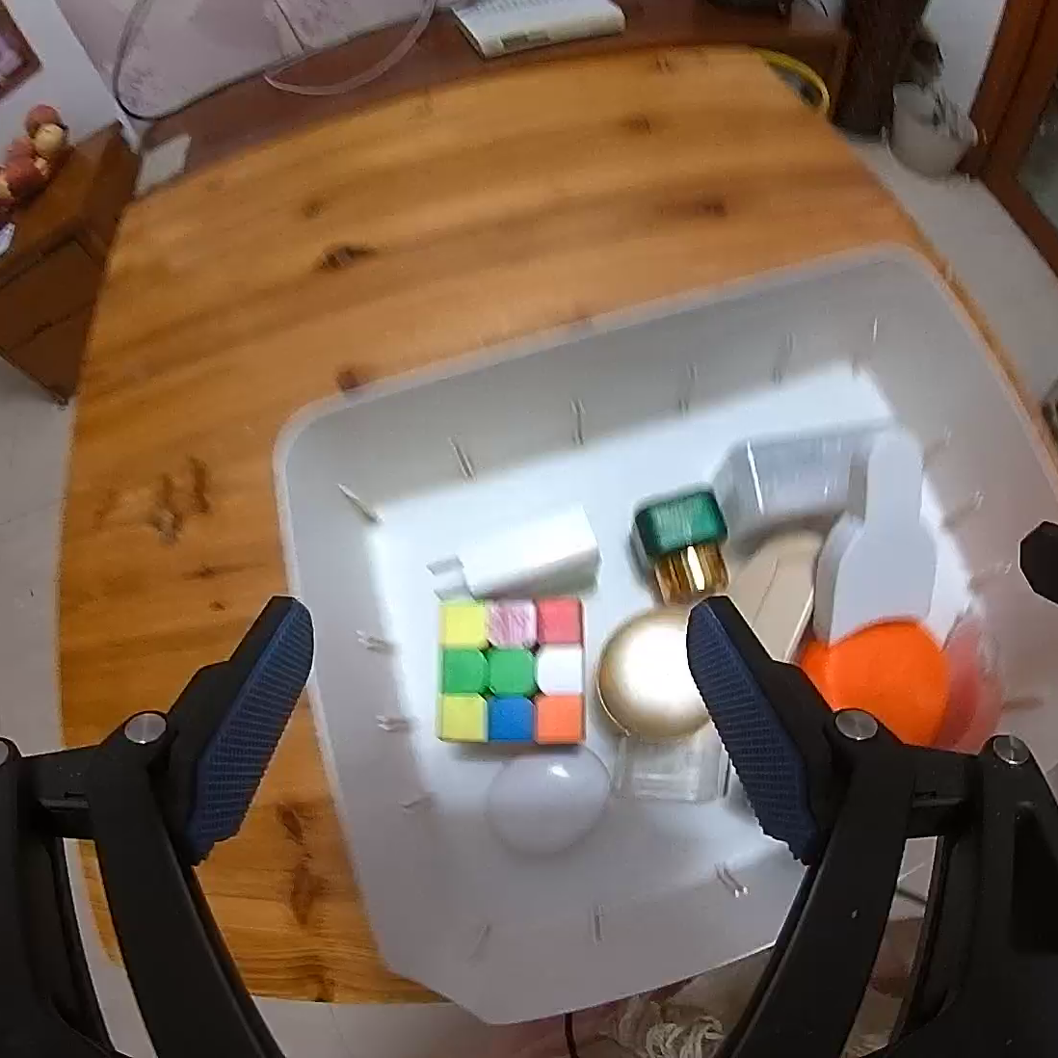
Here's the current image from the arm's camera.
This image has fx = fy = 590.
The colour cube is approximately 0.053 meters in width.
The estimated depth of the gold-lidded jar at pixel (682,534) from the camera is 0.235 meters.
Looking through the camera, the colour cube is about 0.207 meters away.
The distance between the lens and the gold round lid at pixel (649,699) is 0.201 meters.
